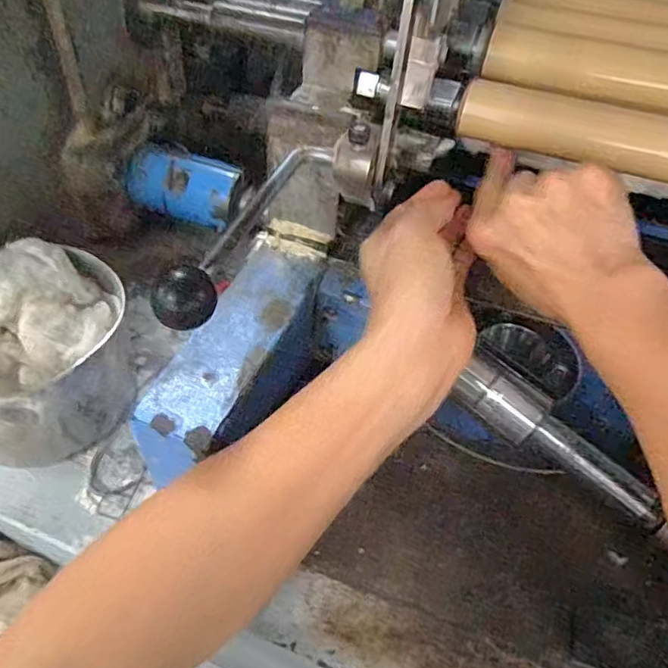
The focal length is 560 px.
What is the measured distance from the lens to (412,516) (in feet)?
1.206

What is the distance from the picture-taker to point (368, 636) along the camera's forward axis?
31.3cm

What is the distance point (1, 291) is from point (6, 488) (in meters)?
0.127

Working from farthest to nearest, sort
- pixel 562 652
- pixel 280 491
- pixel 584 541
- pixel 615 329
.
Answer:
pixel 584 541
pixel 562 652
pixel 615 329
pixel 280 491

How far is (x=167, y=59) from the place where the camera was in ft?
1.659

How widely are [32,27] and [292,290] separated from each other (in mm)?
268

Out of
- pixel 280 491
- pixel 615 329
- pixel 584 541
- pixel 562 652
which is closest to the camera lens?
pixel 280 491

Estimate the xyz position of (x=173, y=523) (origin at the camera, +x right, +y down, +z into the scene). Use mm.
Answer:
(-72, 85, 246)

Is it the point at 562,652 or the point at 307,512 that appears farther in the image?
the point at 562,652

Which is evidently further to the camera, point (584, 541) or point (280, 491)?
point (584, 541)

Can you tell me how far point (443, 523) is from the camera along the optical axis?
367 millimetres

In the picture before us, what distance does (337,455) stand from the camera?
256 millimetres

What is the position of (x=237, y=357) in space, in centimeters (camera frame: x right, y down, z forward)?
(-5.6, 1.4, 32.0)

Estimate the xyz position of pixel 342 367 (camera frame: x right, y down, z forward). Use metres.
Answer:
(0.004, 0.016, 0.265)

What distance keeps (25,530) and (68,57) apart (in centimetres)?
34.3

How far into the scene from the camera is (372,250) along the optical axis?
29.6cm

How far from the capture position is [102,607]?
0.763 feet

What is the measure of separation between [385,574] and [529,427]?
0.131 meters

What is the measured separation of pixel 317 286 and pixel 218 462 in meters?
0.148

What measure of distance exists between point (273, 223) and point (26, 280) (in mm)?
162

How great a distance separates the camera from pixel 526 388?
0.370m

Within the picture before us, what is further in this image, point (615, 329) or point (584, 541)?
point (584, 541)

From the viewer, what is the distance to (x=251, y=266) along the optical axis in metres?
0.375
